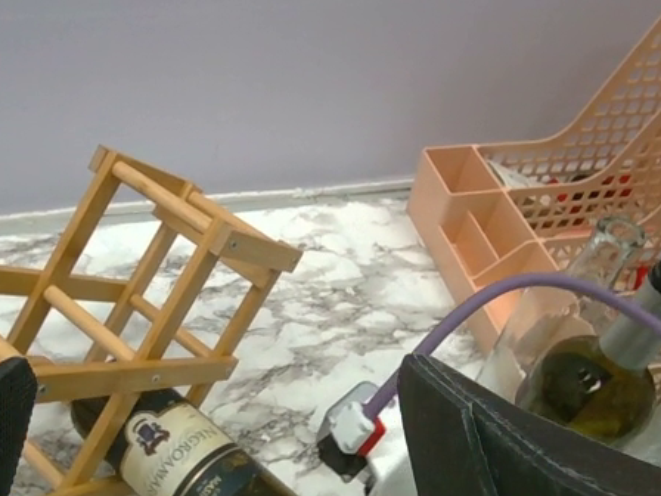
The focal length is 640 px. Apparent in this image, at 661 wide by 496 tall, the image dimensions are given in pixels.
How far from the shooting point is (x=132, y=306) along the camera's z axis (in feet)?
1.786

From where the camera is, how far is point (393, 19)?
2.322 feet

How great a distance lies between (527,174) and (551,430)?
76.5cm

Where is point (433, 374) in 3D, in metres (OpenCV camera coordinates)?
(0.020, 0.026, 0.132)

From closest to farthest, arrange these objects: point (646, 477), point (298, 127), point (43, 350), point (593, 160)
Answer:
point (646, 477), point (43, 350), point (298, 127), point (593, 160)

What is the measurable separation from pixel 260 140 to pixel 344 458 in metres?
0.520

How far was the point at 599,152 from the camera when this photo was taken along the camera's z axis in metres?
0.835

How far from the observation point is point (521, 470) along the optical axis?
0.090 metres

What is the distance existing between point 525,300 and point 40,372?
0.343m

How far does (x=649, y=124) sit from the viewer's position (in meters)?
0.720

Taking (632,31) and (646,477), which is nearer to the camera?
(646,477)

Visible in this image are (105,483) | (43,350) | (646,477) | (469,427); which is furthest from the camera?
(43,350)

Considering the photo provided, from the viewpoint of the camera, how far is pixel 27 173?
0.694m

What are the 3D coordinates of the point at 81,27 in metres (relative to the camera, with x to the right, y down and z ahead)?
(-0.241, -0.214, 0.605)

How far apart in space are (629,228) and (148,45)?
46.7 centimetres

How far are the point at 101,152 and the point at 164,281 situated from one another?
0.838 feet

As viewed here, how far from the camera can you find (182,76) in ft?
2.206

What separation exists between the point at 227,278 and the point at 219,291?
2.2 cm

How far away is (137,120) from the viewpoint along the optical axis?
2.274 ft

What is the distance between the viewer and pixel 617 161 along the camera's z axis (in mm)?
750

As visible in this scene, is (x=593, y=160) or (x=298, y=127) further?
(x=593, y=160)

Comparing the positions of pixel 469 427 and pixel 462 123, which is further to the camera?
pixel 462 123

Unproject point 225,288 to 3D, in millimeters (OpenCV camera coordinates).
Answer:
(-116, 44, 685)
